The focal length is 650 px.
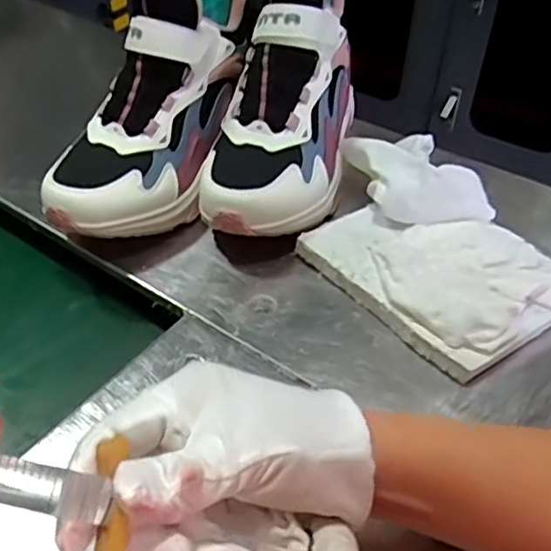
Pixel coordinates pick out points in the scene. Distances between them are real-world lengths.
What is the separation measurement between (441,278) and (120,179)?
238 mm

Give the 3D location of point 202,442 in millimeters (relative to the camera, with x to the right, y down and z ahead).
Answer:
(-27, 62, 238)

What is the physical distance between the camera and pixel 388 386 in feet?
1.332

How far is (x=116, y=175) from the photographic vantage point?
1.563 feet

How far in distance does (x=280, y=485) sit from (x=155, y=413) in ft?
0.184

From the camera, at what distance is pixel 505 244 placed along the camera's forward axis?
47.1cm

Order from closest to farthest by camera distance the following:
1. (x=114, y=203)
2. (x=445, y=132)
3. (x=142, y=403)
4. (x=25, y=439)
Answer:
(x=142, y=403)
(x=25, y=439)
(x=114, y=203)
(x=445, y=132)

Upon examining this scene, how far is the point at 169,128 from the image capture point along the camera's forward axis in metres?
0.497

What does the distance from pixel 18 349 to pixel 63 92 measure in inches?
37.92

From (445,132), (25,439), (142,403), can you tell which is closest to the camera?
(142,403)

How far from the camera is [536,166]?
67.76 inches

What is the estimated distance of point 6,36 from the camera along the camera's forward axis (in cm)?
121.3

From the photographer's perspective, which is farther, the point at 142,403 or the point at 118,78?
the point at 118,78

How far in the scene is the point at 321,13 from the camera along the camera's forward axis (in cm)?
49.5

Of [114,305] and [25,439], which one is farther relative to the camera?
[114,305]

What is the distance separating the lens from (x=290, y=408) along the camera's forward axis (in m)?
0.261

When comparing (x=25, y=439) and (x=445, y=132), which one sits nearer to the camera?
(x=25, y=439)

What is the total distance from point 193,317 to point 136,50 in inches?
8.09

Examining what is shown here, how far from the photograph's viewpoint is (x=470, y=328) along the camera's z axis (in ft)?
1.338

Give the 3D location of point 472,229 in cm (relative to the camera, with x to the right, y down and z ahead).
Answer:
(14.1, -3.2, 47.6)

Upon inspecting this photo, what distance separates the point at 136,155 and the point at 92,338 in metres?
0.142

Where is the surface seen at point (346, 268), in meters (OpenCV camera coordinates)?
(0.050, -0.005, 0.460)

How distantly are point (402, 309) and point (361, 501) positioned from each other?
0.187 metres
